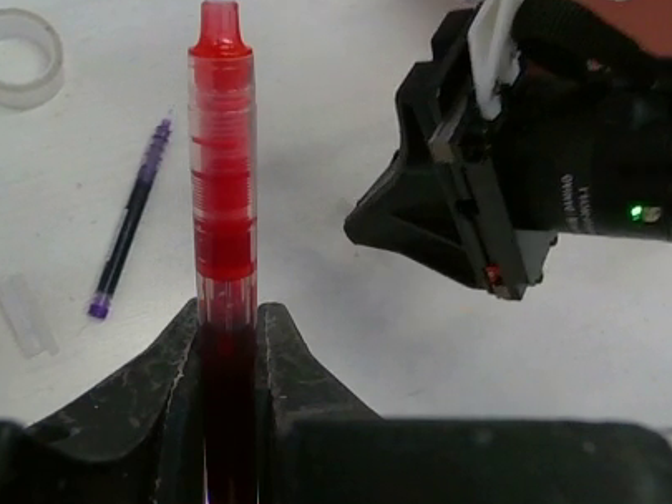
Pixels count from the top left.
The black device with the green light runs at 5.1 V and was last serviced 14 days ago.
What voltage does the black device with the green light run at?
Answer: It runs at 5.1 V.
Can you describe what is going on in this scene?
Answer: A black gripper in the foreground holds a clear and red pen upright in the view, above a white surface. A thinner dark pen with purple ends, a roll of clear tape and a small translucent piece lie on the left. Another black gripper-like device with a small green light reaches in from the right.
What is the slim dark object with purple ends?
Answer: A pen.
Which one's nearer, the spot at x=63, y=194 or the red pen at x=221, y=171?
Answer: the red pen at x=221, y=171
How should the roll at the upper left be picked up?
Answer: Grip it gently by its rim.
